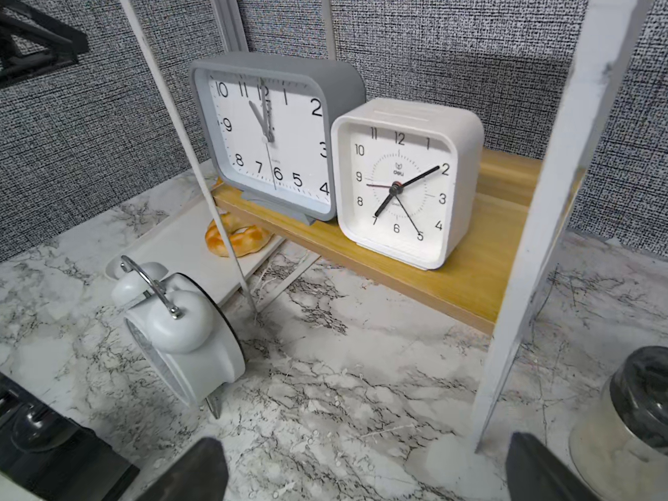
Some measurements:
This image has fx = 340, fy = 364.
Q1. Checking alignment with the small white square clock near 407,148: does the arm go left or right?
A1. right

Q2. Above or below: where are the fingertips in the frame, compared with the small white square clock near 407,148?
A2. below

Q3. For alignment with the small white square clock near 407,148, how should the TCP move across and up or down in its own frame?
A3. right 2.3cm, up 5.5cm

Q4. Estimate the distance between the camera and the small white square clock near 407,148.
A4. around 20.4cm

